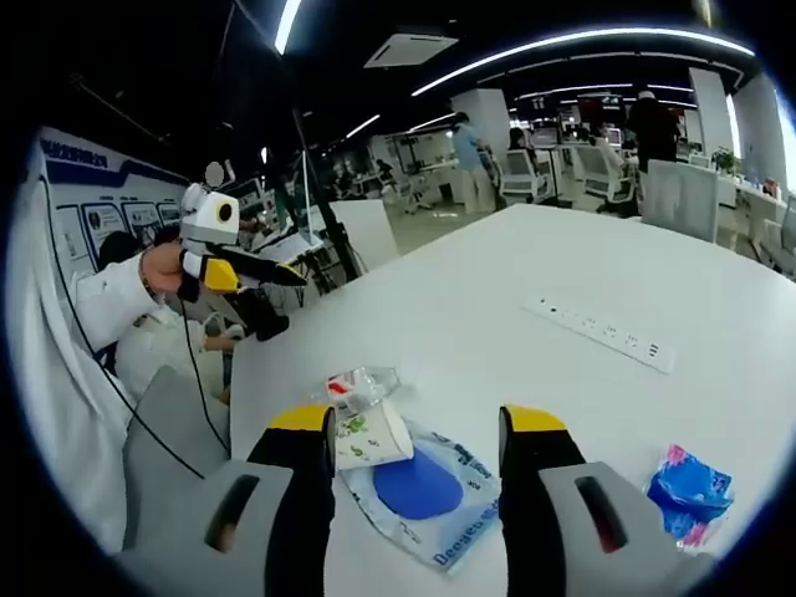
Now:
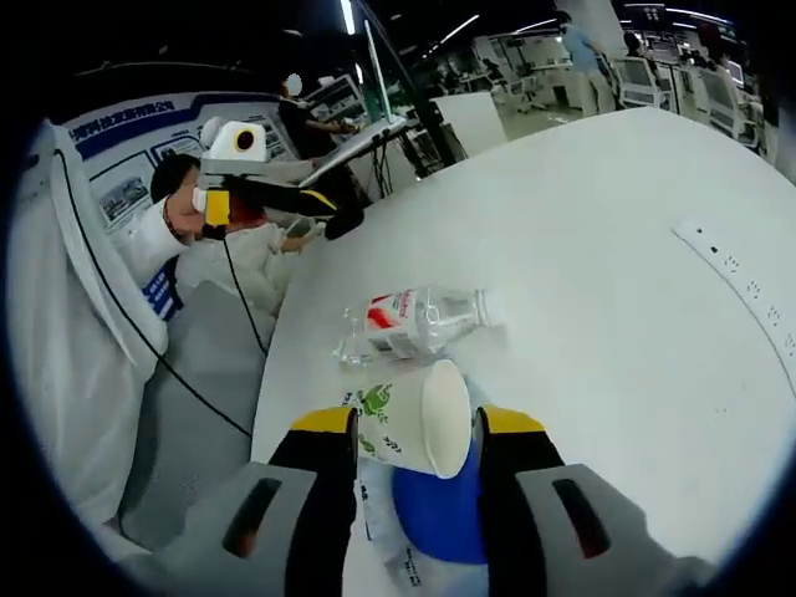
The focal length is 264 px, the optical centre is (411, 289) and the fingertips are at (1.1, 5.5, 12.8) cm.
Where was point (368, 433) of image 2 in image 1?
[356, 442]
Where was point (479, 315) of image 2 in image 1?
[397, 380]
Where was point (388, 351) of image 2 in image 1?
[344, 408]
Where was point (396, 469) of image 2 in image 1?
[375, 469]
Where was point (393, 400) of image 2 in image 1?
[368, 420]
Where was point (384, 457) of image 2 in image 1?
[369, 455]
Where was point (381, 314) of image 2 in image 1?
[338, 385]
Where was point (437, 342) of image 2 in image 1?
[376, 398]
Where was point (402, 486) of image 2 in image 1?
[381, 484]
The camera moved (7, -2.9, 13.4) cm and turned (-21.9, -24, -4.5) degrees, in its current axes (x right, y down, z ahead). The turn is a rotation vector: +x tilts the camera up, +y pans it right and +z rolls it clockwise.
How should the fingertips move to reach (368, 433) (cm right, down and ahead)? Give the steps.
Same point in image 1: (356, 442)
Lens distortion: too large to triangulate
Estimated depth ≈ 13.8 cm
Right of the camera ≈ -2.5 cm
Down from the camera ≈ 8.5 cm
Offset = (right, down, depth) - fingertips = (-2.5, 8.5, 13.8) - (1.1, 5.5, 12.8) = (-3.6, 3.0, 1.0) cm
Between the fingers? no
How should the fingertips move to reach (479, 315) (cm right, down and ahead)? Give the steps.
Same point in image 1: (397, 380)
Lens distortion: too large to triangulate
Estimated depth ≈ 20.2 cm
Right of the camera ≈ 5.4 cm
Down from the camera ≈ 2.0 cm
Offset = (right, down, depth) - fingertips = (5.4, 2.0, 20.2) - (1.1, 5.5, 12.8) = (4.3, -3.5, 7.4) cm
Between the fingers? no
